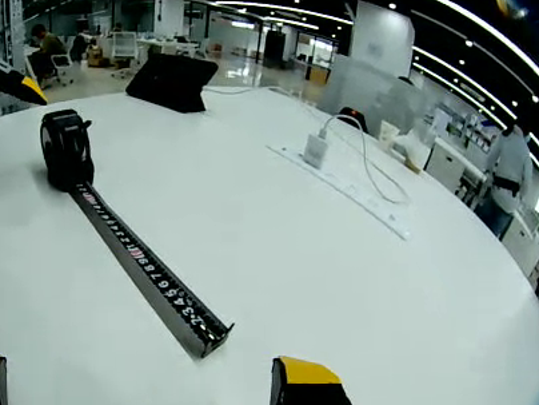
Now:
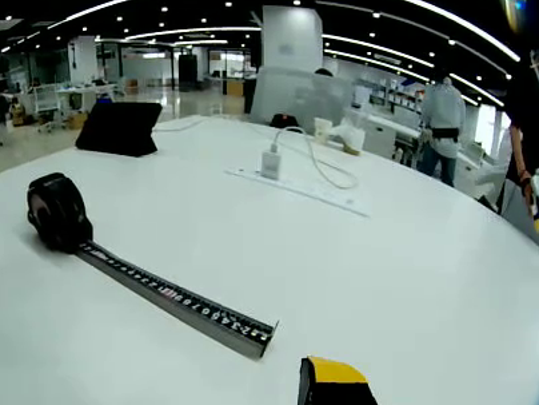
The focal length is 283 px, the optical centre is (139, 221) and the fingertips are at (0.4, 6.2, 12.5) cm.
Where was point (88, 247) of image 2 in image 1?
[83, 189]
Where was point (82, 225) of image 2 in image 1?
[83, 165]
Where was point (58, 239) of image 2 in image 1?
[56, 174]
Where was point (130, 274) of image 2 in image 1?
[109, 224]
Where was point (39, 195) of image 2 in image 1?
[47, 128]
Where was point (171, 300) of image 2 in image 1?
[135, 261]
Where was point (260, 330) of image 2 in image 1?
[212, 326]
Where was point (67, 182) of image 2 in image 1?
[76, 120]
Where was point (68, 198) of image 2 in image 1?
[71, 135]
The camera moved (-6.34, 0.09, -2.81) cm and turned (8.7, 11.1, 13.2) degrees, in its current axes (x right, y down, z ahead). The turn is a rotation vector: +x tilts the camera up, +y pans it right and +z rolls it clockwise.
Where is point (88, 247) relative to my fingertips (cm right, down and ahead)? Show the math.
In image 1: (83, 189)
Lens distortion: small
Corrected for the turn = (83, 189) rotated by (-8.7, -11.1, -13.2) degrees = (22, 252)
Parallax in x = 22 - 88 = -66 px
Pixels from centre = 22 - 139 = -117 px
Depth = (focal length * move right - pixels from centre * move ahead) / parallax = (283 * (-6.34) - (-117) * (-2.81)) / (-66) = (-1794.22 - 328.77) / (-66) = -2122.99 / (-66) = 32.2 cm
Right of the camera = (x - centre x) * depth / focal length = (88 - 139) * 32.2 / 283 = -5.8 cm
Down from the camera = (y - centre y) * depth / focal length = (247 - 221) * 32.2 / 283 = 3.0 cm
From the fingertips = (right, down, depth) - fingertips = (-5.8, 3.0, 32.2) - (0.4, 6.2, 12.5) = (-6.2, -3.2, 19.7) cm
Between the fingers? no
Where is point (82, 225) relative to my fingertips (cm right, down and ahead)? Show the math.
In image 1: (83, 165)
Lens distortion: small
Corrected for the turn = (83, 165) rotated by (-8.7, -11.1, -13.2) degrees = (18, 228)
Parallax in x = 18 - 82 = -64 px
Pixels from centre = 18 - 139 = -121 px
Depth = (focal length * move right - pixels from centre * move ahead) / parallax = (283 * (-6.34) - (-121) * (-2.81)) / (-64) = (-1794.22 - 340.01) / (-64) = -2134.23 / (-64) = 33.3 cm
Right of the camera: about -6.9 cm
Down from the camera: about 0.4 cm
From the fingertips = (right, down, depth) - fingertips = (-6.9, 0.4, 33.3) - (0.4, 6.2, 12.5) = (-7.3, -5.8, 20.8) cm
Between the fingers? no
